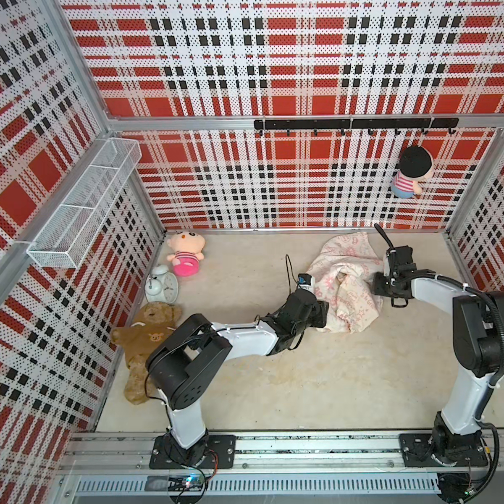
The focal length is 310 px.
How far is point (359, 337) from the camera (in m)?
0.95
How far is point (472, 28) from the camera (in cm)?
75.2
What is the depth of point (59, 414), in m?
0.74
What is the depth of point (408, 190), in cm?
101.2
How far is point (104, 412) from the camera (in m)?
0.81
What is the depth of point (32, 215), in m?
0.67
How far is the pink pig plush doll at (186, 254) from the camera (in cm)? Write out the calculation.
Actual size ≈ 16.7 cm
Endpoints: (184, 277), (187, 231)
Size in the image = √((187 - 184)² + (277 - 231)²) = 46 px
Distance = focal length × actual size / size in the image = 310 × 16.7 / 46 = 112.5 cm
